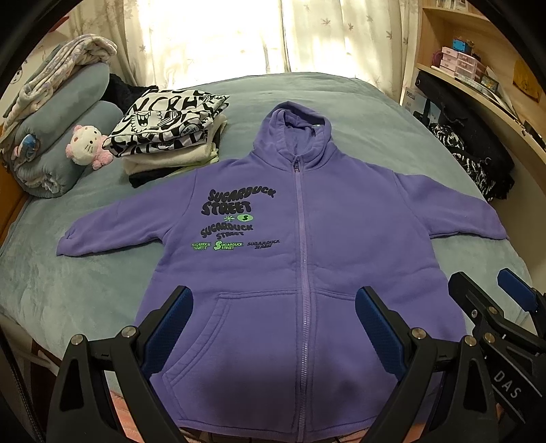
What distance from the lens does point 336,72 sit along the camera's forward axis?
1.028m

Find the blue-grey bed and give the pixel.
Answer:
[68, 290]

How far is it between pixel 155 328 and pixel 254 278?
0.726 ft

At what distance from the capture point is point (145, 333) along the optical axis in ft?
0.218

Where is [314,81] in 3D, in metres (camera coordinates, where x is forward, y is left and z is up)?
(0.902, -0.230, 0.808)

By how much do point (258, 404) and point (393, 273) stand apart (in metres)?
0.266

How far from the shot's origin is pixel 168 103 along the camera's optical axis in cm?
47.4

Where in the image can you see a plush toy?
[87, 147]

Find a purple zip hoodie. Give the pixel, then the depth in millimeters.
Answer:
[300,239], 334 millimeters

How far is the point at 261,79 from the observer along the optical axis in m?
0.967

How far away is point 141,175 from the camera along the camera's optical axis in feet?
1.569

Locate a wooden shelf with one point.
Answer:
(479,101)

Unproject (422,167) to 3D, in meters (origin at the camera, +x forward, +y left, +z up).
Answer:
(0.466, -0.428, 0.185)

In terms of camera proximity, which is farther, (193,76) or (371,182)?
(193,76)

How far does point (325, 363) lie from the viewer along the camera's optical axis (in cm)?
20.4

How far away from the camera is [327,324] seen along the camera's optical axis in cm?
23.8

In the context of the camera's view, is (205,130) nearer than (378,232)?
No

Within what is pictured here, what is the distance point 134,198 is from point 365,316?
51.7 cm

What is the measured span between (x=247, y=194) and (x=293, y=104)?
1.255ft

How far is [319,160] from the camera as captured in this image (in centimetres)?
46.3

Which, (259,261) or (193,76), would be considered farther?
(193,76)
